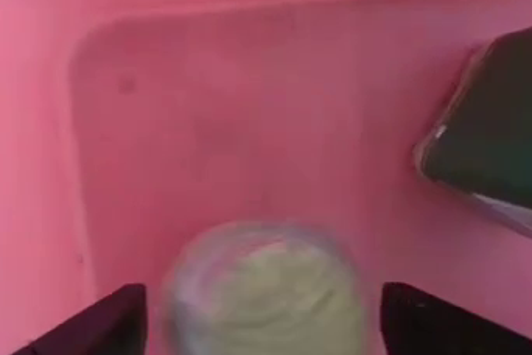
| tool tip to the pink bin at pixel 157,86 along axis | 4.8 centimetres. |
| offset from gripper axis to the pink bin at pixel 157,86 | Left 2.6 centimetres, up 4.0 centimetres. |
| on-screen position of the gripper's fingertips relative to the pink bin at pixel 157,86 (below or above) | Below. |
